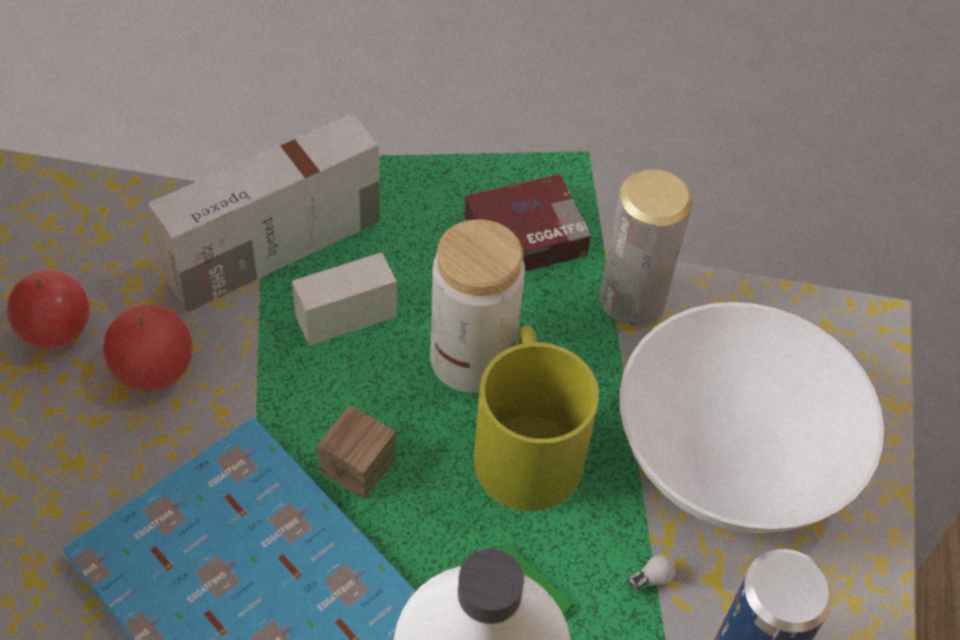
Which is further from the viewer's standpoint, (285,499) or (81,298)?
(81,298)

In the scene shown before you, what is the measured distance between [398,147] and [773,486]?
128.8cm

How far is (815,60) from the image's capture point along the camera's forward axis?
233.3 centimetres

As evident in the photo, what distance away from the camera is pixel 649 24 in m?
2.366

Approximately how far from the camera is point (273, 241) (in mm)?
1063

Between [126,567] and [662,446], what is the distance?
0.391m

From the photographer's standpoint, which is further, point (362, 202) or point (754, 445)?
point (362, 202)

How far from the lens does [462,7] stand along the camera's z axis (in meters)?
2.368

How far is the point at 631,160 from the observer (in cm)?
217.9

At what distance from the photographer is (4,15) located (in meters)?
2.303

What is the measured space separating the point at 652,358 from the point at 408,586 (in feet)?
0.811

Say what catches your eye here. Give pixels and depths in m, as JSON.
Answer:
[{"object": "bulb", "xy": [653, 573], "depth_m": 0.937}, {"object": "can", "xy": [645, 246], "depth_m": 0.992}]

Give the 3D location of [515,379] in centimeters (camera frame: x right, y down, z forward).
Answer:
(2.5, 4.3, 97.5)

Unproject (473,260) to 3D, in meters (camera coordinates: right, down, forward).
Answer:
(-0.004, -0.041, 0.934)

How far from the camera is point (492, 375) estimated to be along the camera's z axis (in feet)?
3.099

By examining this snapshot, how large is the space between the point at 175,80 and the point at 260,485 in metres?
1.413

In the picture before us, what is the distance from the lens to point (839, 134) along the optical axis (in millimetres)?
2234

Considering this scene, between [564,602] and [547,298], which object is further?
[547,298]
